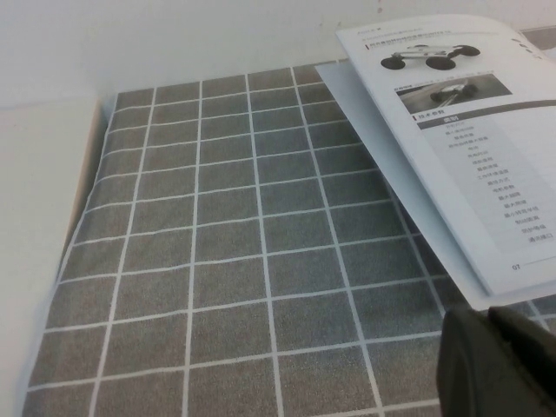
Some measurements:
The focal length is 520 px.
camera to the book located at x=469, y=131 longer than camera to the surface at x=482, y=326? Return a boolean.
true
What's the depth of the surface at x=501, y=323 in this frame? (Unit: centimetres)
That's 10.1 centimetres.
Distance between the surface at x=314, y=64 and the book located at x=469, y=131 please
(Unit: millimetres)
Roughly 263 millimetres.
